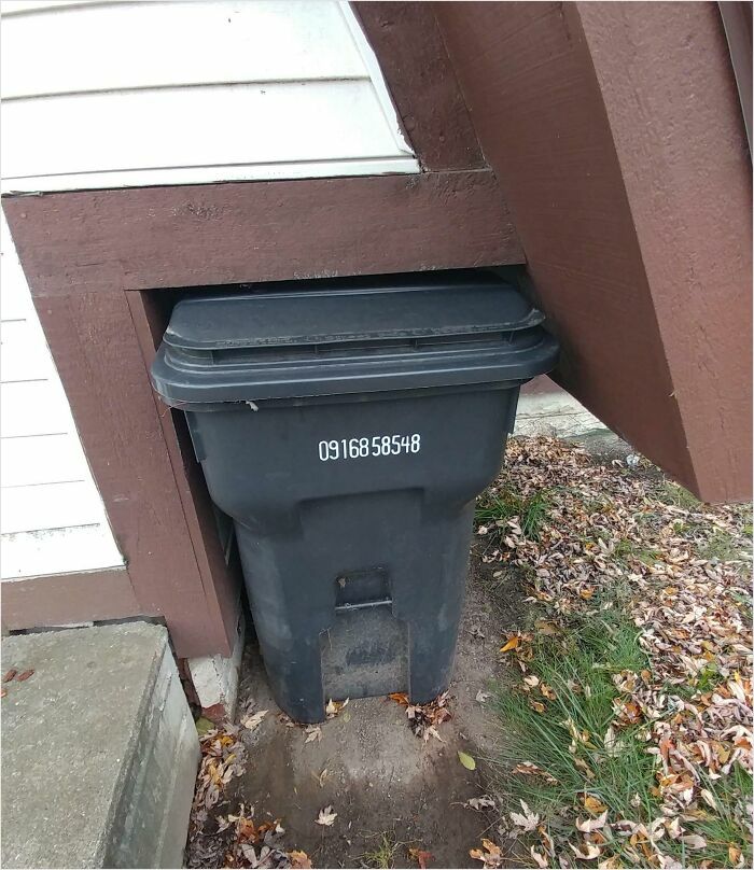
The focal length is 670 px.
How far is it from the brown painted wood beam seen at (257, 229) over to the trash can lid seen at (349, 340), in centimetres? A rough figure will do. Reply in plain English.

The distance from the brown painted wood beam seen at (257, 229) to the trash can lid seen at (349, 340) is 30 centimetres.

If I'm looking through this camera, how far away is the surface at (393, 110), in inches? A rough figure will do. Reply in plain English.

The distance from the camera to the surface at (393, 110) is 48 inches.

